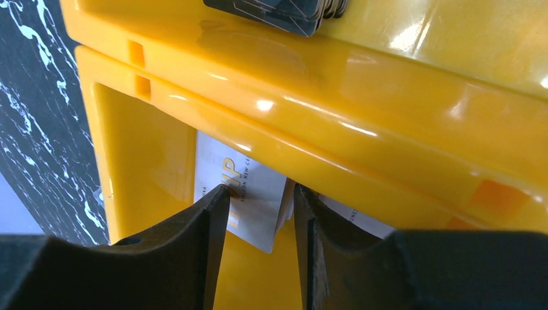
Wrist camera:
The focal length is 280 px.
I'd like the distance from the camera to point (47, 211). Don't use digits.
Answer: forty-five centimetres
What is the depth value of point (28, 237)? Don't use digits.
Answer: three centimetres
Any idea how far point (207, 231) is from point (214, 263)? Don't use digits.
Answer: two centimetres
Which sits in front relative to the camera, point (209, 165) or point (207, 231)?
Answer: point (207, 231)
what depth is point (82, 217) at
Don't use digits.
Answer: thirty-eight centimetres
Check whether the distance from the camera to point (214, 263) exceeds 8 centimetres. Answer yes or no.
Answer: yes
